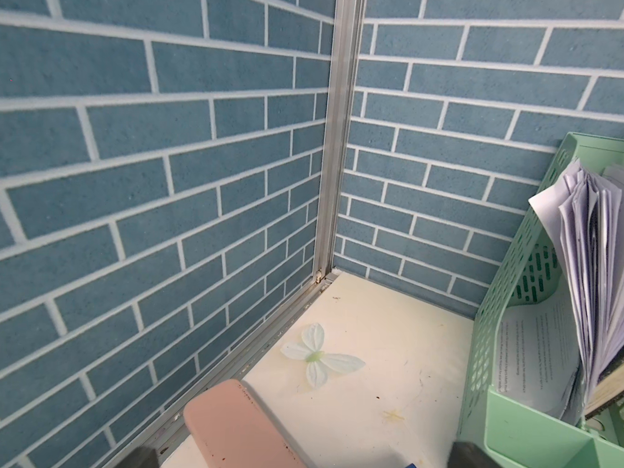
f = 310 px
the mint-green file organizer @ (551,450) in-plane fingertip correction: Right 0.232 metres, down 0.176 metres
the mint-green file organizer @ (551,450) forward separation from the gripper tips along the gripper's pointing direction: 0.123 metres
